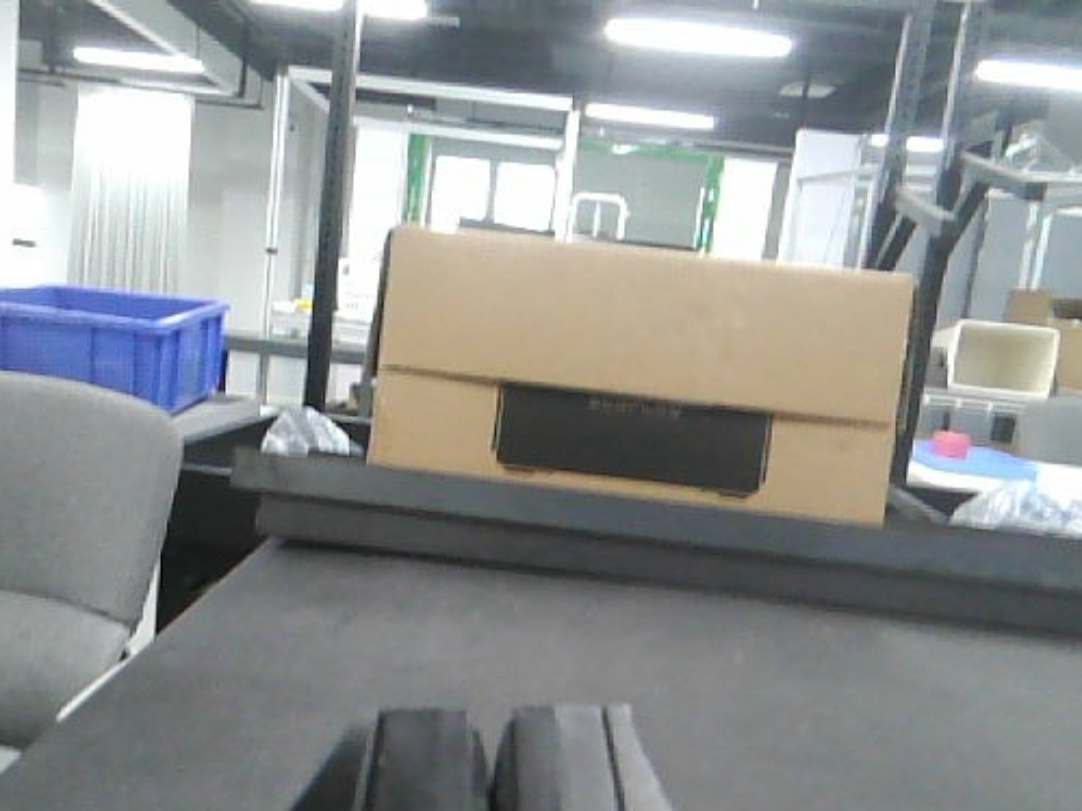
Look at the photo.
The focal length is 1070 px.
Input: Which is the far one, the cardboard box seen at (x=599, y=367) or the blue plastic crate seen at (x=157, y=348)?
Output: blue plastic crate
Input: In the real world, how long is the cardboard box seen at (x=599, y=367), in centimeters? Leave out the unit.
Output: 47.5
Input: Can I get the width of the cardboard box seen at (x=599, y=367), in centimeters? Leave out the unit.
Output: 22.3
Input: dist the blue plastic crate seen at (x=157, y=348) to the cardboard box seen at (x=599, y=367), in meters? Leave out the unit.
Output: 0.728
